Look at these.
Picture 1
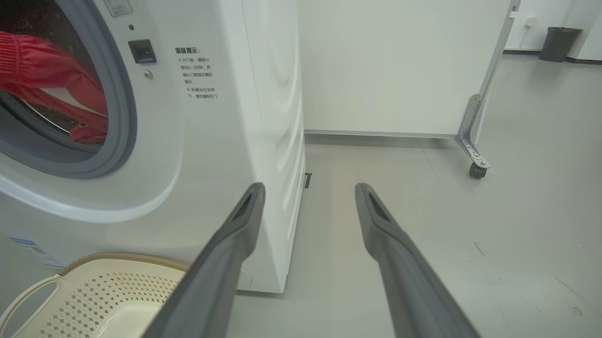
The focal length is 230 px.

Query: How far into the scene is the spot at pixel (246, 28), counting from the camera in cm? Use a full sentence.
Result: Seen from the camera, the spot at pixel (246, 28) lies at a depth of 23.1 centimetres.
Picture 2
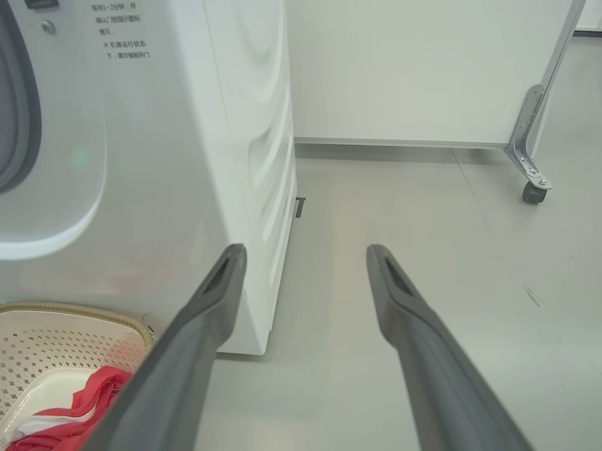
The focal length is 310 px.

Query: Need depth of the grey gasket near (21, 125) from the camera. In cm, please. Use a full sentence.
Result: From where the picture was taken, the grey gasket near (21, 125) is about 25.1 centimetres away.
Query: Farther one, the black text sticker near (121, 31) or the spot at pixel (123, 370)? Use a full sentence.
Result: Between the black text sticker near (121, 31) and the spot at pixel (123, 370), the one lying at greater depth is the spot at pixel (123, 370).
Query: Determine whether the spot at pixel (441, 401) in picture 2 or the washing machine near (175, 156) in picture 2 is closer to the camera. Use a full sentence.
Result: In the comparison between the spot at pixel (441, 401) in picture 2 and the washing machine near (175, 156) in picture 2, the closer to the camera is the spot at pixel (441, 401) in picture 2.
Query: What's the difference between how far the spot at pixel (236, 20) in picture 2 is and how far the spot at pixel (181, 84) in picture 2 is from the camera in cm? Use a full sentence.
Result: The front-to-back separation from the spot at pixel (181, 84) in picture 2 back to the spot at pixel (236, 20) in picture 2 is 9.1 centimetres.
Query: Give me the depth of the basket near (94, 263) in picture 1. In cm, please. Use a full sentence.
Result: The camera is separated from the basket near (94, 263) in picture 1 by 41.0 centimetres.
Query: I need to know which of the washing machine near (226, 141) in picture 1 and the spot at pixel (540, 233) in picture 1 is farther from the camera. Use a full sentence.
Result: Between the spot at pixel (540, 233) in picture 1 and the washing machine near (226, 141) in picture 1, the one that lies farther from the camera is the spot at pixel (540, 233) in picture 1.
